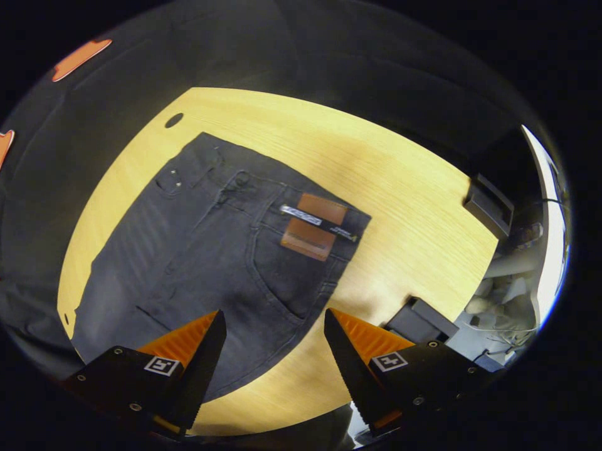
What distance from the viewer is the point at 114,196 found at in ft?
0.96

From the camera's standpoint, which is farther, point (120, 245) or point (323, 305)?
point (120, 245)

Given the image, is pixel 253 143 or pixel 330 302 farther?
pixel 253 143

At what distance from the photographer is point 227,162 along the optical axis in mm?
261

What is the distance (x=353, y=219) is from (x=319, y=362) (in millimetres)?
175

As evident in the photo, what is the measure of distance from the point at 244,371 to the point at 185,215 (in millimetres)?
236

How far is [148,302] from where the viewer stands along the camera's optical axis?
20.3cm

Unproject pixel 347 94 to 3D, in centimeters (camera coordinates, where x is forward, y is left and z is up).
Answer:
(68.0, -22.9, 63.1)

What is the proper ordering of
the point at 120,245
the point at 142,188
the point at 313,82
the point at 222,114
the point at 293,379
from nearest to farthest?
the point at 293,379
the point at 120,245
the point at 142,188
the point at 222,114
the point at 313,82

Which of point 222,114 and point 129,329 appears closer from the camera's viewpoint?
point 129,329

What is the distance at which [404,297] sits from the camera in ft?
0.59

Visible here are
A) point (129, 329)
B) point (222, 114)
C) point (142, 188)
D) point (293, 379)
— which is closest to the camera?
point (293, 379)

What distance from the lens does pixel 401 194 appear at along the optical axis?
0.22 m

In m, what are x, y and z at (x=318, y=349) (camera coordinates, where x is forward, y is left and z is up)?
(0.172, -0.024, -0.143)

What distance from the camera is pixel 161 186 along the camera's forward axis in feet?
0.89

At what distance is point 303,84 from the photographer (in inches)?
23.81

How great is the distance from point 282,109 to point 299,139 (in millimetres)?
99

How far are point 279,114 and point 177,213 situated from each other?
241mm

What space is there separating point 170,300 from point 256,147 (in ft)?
0.88

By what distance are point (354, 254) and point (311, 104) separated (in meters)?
0.28

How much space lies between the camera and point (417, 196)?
0.21 meters

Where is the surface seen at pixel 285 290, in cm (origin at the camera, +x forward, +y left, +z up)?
(19.0, 1.4, -7.2)

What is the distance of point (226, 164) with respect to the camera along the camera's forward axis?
0.853 feet
